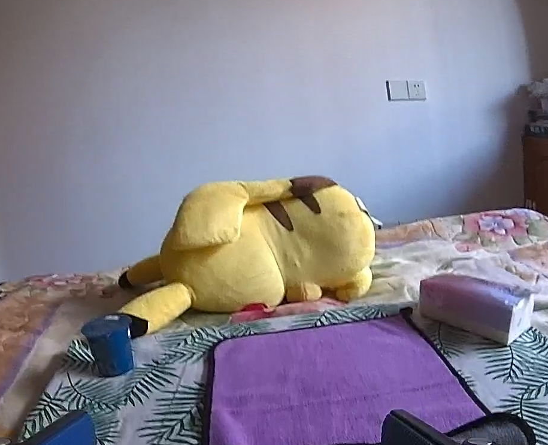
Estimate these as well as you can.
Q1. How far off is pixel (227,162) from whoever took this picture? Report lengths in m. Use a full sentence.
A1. Pixel (227,162) appears at a camera distance of 1.806 meters.

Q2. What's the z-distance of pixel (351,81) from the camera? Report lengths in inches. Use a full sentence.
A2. Pixel (351,81) is at a depth of 70.3 inches.

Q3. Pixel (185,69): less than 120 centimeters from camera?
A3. no

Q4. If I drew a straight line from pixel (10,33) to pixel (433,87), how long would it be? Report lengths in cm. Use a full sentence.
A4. Measured in 3D, the distance from pixel (10,33) to pixel (433,87) is 183.5 centimeters.

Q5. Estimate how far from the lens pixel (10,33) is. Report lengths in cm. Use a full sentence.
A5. The camera sees pixel (10,33) at a depth of 158.9 centimeters.

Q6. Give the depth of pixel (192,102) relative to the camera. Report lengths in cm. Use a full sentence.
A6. The estimated depth of pixel (192,102) from the camera is 174.6 centimeters.

